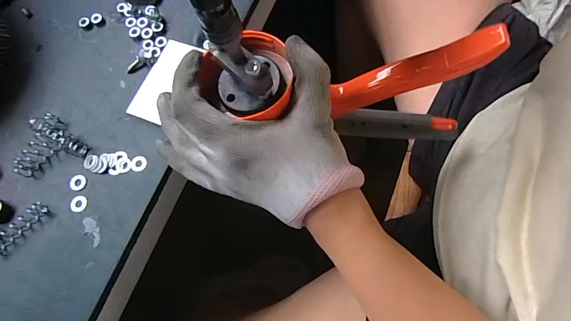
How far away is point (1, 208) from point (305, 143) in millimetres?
238

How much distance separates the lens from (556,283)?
0.192m

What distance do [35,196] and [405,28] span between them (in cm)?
42.1

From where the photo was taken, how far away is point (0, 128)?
28.4cm

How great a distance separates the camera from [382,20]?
1.425 feet

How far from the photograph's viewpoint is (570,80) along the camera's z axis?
0.232m

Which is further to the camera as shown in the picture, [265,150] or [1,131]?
[1,131]

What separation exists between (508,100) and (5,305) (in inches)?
17.65

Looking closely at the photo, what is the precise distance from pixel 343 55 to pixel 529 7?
0.286 metres

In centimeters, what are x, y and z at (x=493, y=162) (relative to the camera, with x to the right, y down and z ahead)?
(17.3, 0.2, 28.0)

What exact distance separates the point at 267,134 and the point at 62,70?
21.0 centimetres

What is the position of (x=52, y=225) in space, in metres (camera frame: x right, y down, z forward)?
(-0.175, 0.049, 0.255)

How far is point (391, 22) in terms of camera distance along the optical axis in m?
0.426

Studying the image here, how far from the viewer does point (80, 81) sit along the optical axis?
0.287 m

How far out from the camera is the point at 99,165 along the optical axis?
263 mm

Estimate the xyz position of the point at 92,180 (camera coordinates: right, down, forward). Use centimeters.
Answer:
(-14.9, 1.5, 26.1)

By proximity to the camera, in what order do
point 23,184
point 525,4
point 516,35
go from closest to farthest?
point 23,184
point 516,35
point 525,4

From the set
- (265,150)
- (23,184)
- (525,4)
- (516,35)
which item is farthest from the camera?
(525,4)

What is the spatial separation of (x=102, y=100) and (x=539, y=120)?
1.144 feet

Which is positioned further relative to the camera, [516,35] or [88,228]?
[516,35]

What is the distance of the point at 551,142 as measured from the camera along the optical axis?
241mm

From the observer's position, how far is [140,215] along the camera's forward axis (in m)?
0.250

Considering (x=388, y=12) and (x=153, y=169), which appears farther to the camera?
(x=388, y=12)
